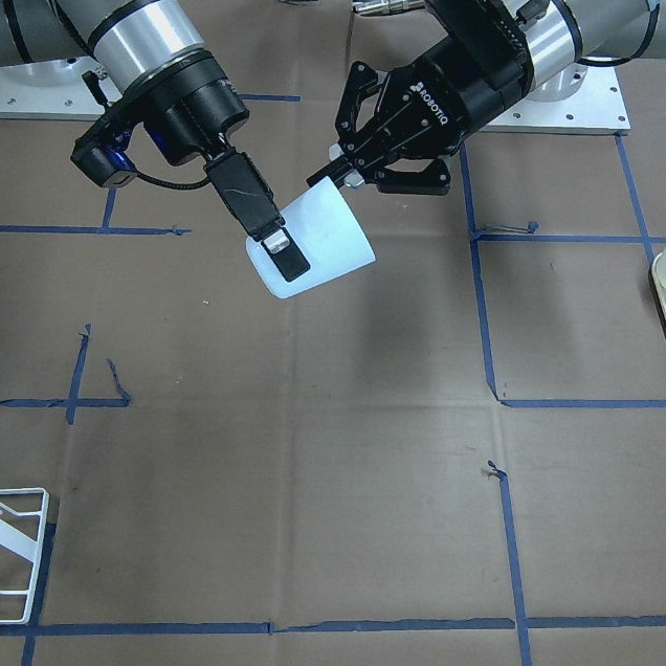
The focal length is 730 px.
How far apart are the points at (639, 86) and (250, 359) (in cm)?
75.0
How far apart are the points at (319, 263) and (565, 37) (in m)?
0.253
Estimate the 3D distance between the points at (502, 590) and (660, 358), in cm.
35.2
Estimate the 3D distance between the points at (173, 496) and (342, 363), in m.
0.245
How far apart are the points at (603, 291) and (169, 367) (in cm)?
55.8
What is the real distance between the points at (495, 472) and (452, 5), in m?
0.521
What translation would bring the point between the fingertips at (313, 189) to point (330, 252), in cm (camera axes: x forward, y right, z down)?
-3.0, 1.4, 5.3
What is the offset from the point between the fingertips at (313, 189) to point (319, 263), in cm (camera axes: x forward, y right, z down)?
-2.8, 0.6, 6.1
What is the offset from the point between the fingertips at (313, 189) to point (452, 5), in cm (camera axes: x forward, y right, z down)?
-8.6, 10.0, -11.4
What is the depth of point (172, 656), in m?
0.716
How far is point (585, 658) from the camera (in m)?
0.736
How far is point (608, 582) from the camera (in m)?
0.771
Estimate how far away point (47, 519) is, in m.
0.770
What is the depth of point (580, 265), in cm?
96.9
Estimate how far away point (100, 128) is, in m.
0.537
